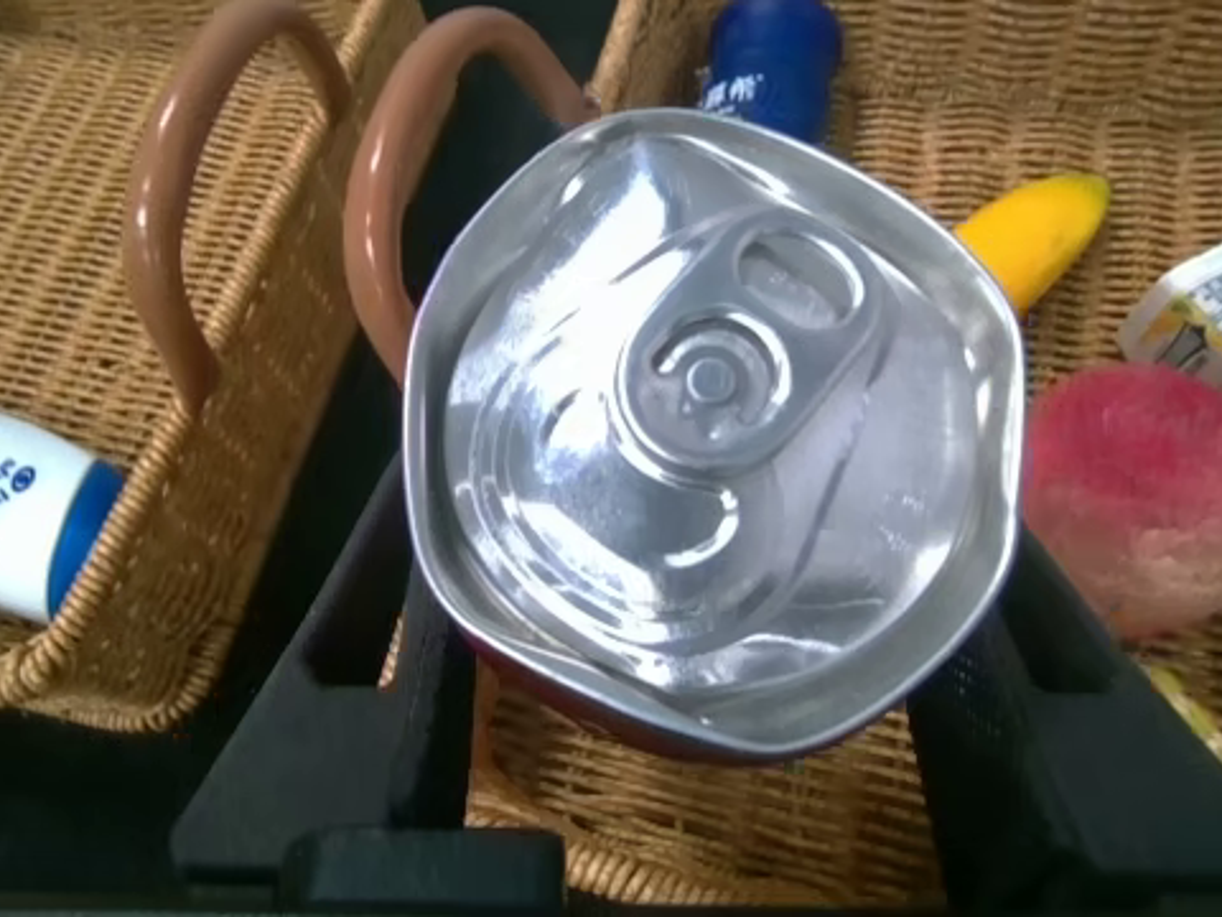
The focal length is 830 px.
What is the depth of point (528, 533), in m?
0.09
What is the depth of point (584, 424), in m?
0.09
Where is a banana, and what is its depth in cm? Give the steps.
Location: (1029, 227)
Opposite edges: (1015, 189), (1073, 261)
Apparent size = sqrt((1073 - 1015)**2 + (261 - 189)**2) = 92 px
Physical size ~ 2.9 cm
Depth = focal length * physical size / apparent size = 830 * 2.9 / 92 = 26.2 cm
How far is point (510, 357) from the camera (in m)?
0.10
